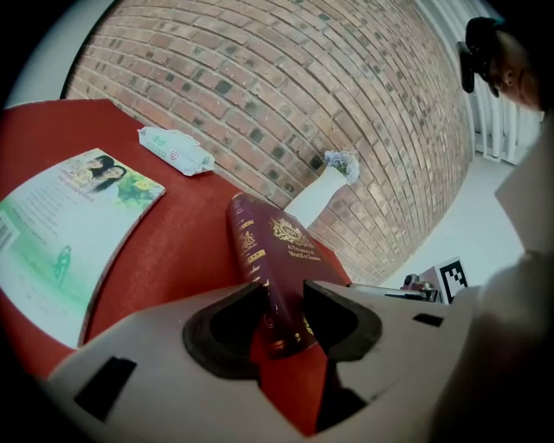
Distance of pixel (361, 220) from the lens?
22.2 inches.
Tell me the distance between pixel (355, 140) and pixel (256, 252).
19.8 inches.
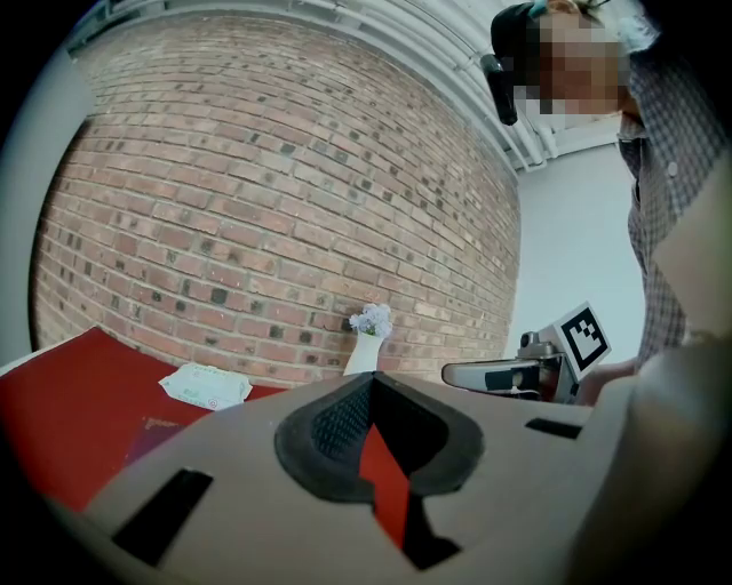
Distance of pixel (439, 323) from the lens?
28.3 inches.
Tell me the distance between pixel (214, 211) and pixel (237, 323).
12.1 inches.
